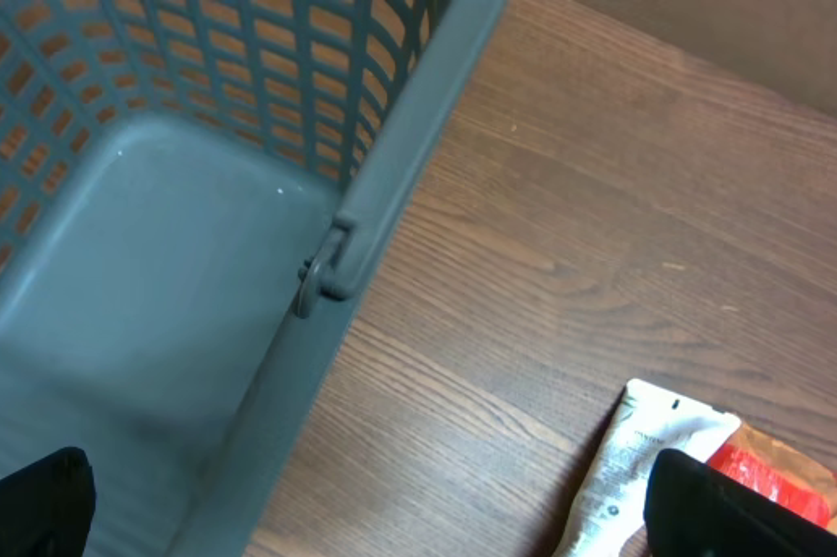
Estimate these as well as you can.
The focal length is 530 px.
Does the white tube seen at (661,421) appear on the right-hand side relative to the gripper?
yep
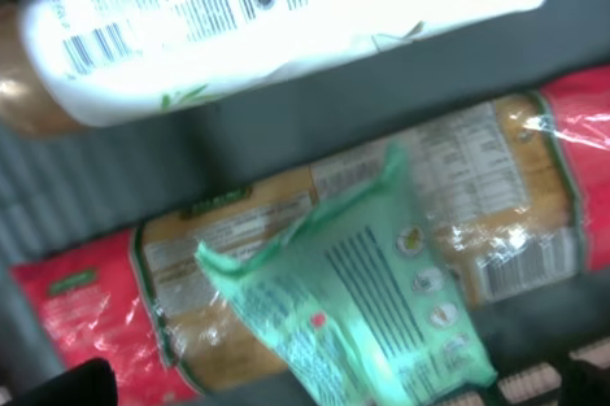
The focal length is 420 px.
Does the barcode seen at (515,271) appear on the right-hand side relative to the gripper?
yep
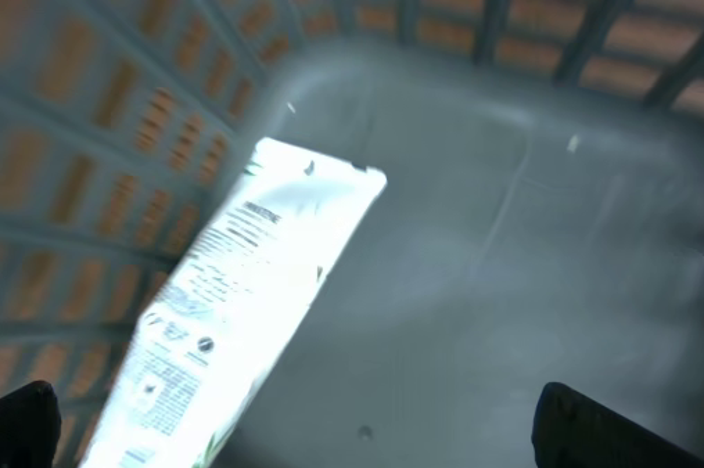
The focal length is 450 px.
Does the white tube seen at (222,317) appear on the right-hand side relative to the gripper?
nope
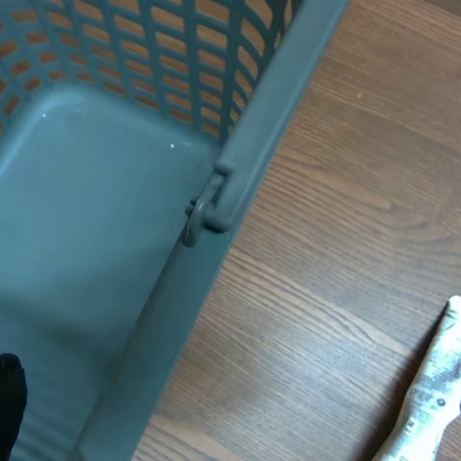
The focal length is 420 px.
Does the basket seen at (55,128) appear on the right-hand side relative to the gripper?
nope
